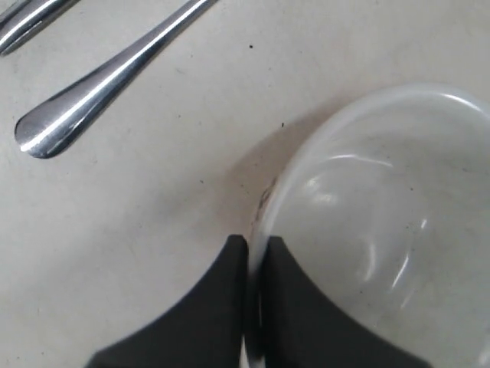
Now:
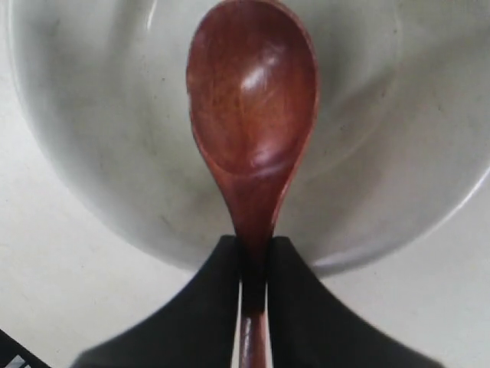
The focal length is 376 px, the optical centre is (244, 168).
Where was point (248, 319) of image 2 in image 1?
moved
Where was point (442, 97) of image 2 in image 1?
out of view
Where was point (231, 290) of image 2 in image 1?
on the gripper
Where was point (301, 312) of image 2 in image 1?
on the gripper
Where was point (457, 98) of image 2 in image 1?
out of view
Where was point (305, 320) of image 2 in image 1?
on the gripper
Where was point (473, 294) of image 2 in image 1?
out of view
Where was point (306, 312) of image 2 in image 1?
on the gripper
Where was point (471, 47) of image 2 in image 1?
out of view
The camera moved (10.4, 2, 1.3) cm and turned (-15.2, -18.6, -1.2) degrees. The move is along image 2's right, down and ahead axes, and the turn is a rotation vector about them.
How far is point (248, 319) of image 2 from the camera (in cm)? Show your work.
Same point in image 1: it moved, so can't triangulate
Estimated depth ≈ 11.9 cm
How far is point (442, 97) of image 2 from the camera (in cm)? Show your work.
Same point in image 1: out of view, so can't triangulate
Estimated depth ≈ 11.2 cm
